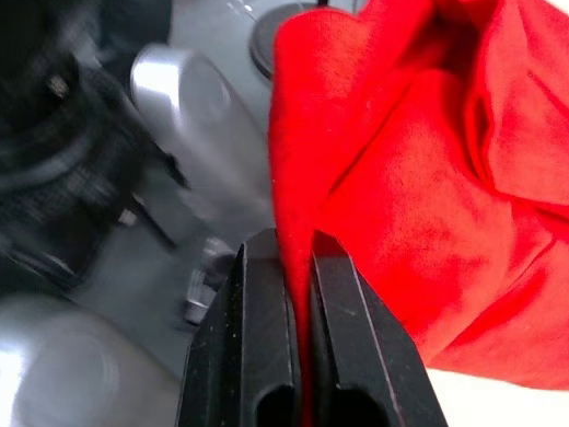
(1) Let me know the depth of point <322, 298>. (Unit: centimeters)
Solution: 6.8 cm from the camera.
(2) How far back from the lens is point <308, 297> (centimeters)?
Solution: Point <308, 297> sits about 7.1 cm away.
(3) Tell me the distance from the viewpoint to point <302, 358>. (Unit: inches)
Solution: I'd say 2.7 in.
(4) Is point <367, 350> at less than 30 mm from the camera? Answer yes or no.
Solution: No.
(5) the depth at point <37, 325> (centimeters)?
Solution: It's about 24.6 cm away.
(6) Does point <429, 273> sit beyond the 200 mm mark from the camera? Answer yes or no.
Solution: No.
